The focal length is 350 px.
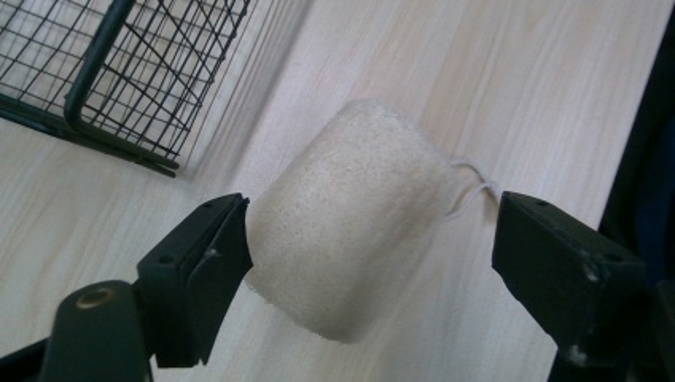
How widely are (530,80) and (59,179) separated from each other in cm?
24.2

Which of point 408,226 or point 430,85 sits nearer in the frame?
point 408,226

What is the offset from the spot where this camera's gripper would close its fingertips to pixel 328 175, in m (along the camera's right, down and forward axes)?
(-0.013, -0.012, 0.004)

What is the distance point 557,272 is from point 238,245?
71mm

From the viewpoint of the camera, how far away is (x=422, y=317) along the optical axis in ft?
0.548

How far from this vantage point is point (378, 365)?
16.4 cm

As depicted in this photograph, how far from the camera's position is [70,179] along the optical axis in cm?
16.3

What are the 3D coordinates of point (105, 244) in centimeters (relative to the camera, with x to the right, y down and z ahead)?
(-10.8, 2.5, 16.1)

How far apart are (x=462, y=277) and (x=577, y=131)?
100mm

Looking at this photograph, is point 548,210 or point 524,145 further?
point 524,145

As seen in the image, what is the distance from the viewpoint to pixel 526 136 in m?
0.179

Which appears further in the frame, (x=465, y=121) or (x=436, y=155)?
(x=465, y=121)

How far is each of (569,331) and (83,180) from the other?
0.195 m

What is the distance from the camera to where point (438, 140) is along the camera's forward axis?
17.6 centimetres

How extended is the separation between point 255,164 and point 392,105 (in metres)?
0.075

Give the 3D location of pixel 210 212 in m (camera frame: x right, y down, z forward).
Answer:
(-0.030, 0.005, 0.082)

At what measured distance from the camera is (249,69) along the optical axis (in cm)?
17.4

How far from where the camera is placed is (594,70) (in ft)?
0.609

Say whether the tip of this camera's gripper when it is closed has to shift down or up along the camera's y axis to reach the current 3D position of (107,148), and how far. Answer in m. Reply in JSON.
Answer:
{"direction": "up", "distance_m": 0.019}

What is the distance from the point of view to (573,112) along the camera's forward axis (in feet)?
0.598

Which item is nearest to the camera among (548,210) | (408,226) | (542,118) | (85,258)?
(548,210)

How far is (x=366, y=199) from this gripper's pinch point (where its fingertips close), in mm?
4

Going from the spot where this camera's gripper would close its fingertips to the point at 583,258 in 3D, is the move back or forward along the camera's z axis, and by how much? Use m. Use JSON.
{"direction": "back", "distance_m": 0.049}

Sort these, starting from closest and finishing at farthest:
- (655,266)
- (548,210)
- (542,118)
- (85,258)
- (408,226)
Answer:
1. (548,210)
2. (408,226)
3. (85,258)
4. (542,118)
5. (655,266)

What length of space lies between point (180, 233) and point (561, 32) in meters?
0.215

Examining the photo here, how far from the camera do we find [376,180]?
0.115 m

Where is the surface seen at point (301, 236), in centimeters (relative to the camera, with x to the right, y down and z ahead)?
(-1.1, 1.5, 11.1)
